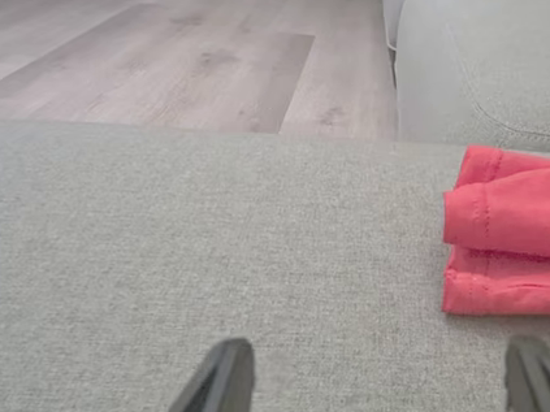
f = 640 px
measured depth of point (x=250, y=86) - 1786mm.
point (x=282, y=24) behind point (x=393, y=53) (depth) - 714mm.
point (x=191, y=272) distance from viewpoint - 261mm.
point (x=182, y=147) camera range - 398mm.
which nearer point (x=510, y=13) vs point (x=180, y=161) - Point (x=180, y=161).
